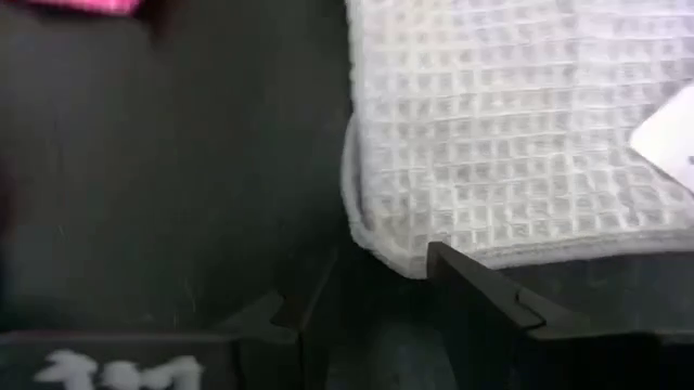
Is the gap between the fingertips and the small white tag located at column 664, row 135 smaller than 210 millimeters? Yes.
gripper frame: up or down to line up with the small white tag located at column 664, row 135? up
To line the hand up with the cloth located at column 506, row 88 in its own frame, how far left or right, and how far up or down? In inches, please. 1.8 to the right, 1.9 up
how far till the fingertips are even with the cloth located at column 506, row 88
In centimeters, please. 3.3
